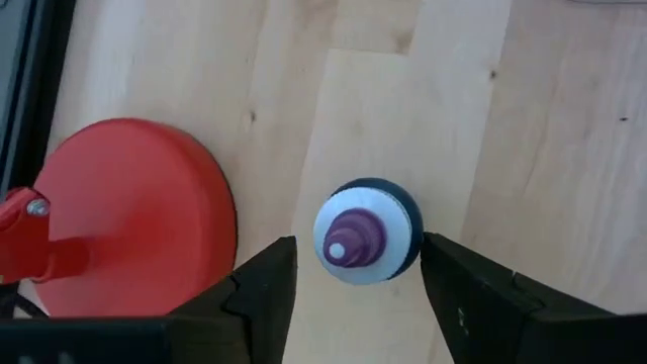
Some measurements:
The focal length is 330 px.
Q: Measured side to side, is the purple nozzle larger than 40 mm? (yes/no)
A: no
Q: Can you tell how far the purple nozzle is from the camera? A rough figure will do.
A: about 88 mm
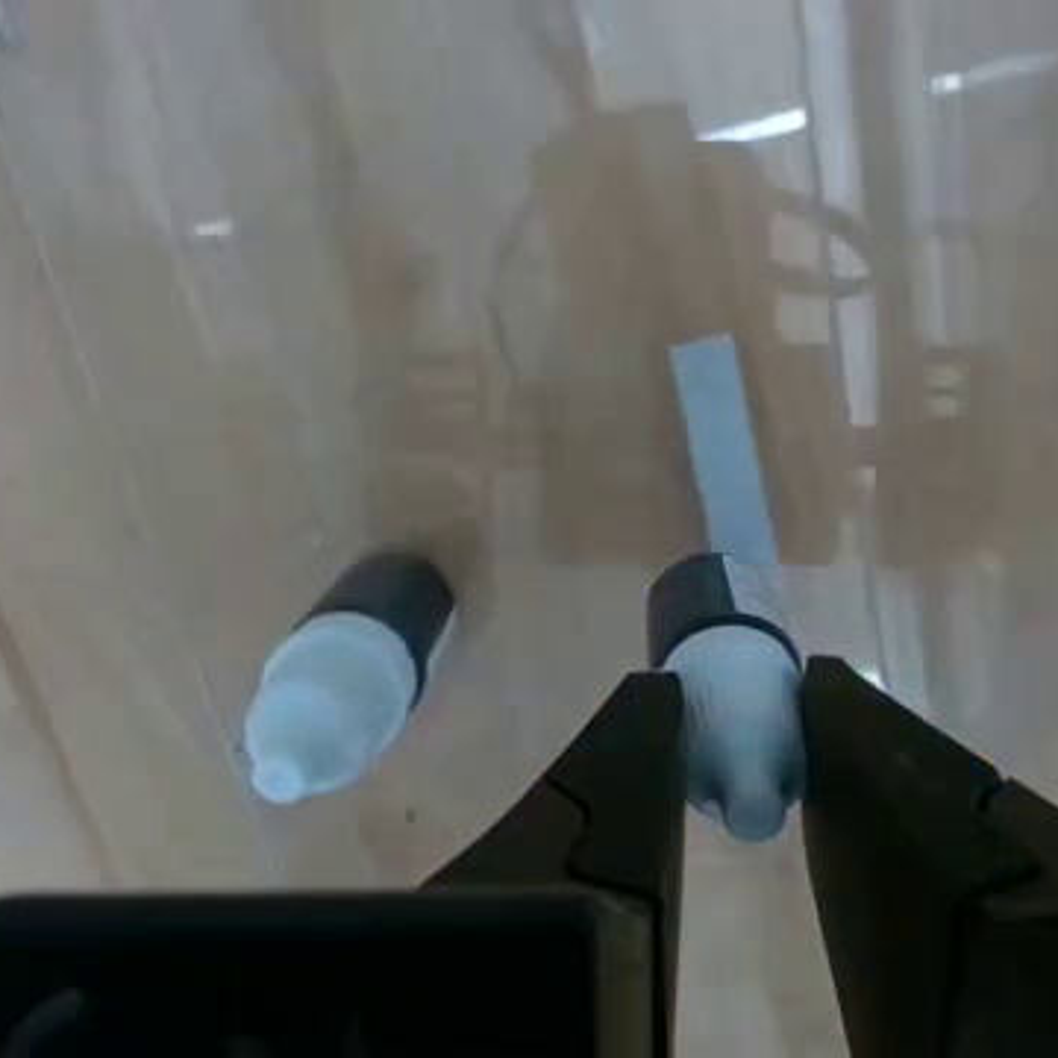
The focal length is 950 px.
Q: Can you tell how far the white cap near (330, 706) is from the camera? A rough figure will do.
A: about 125 mm
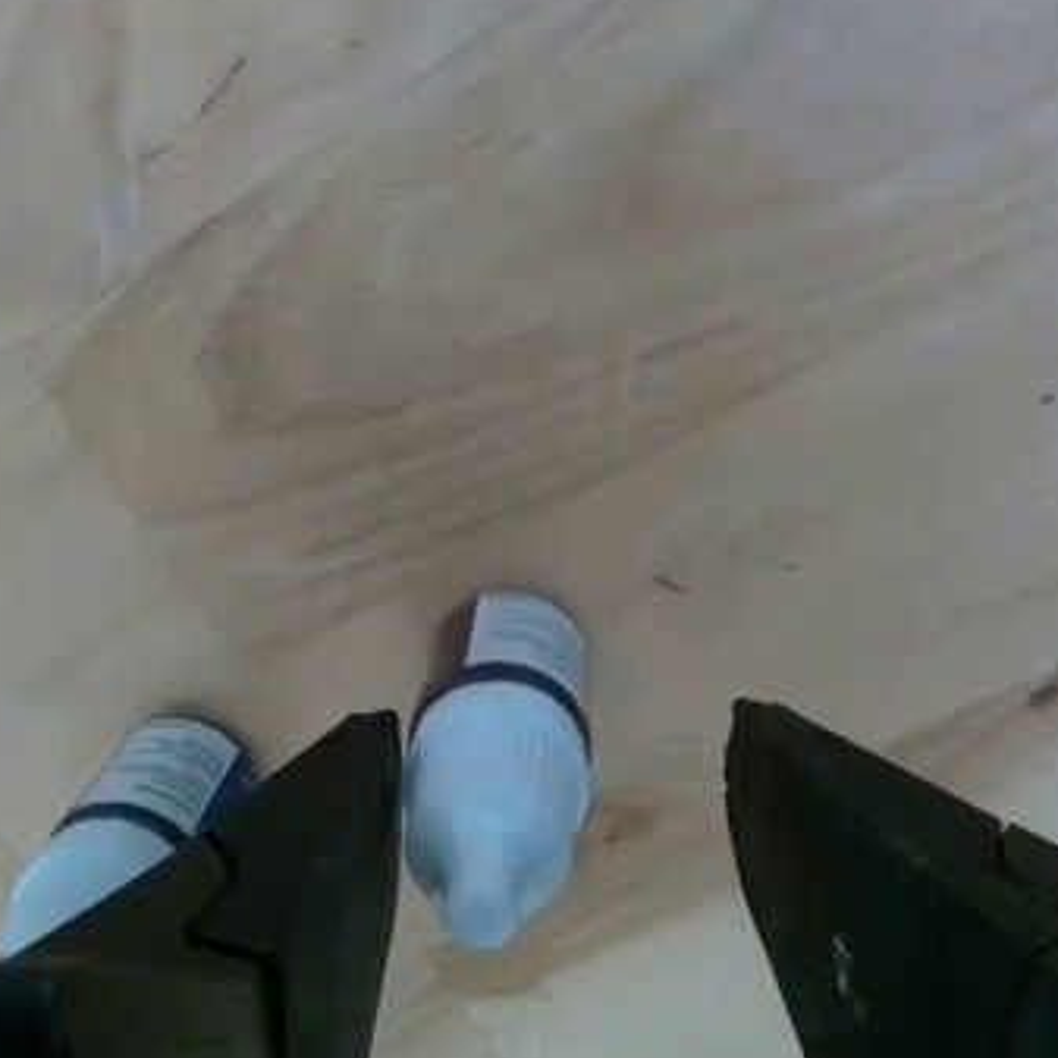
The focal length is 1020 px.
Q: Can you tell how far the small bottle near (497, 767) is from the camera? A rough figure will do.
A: about 92 mm
